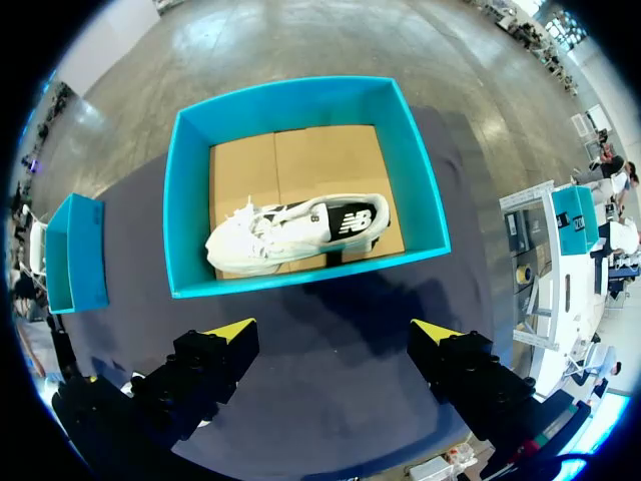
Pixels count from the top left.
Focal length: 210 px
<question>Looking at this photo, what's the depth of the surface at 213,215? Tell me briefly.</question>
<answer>Somewhere near 35.1 cm.</answer>
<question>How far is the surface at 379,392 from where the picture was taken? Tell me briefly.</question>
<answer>It's about 35.7 cm away.</answer>
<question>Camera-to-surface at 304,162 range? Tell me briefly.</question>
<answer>Approximately 37.6 cm.</answer>
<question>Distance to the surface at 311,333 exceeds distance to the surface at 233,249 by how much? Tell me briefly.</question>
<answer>The surface at 311,333 is farther by 7.5 cm.</answer>
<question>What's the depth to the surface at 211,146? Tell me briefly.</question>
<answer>That's 35.7 cm.</answer>
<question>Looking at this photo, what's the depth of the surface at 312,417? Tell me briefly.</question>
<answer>Maybe 33.9 cm.</answer>
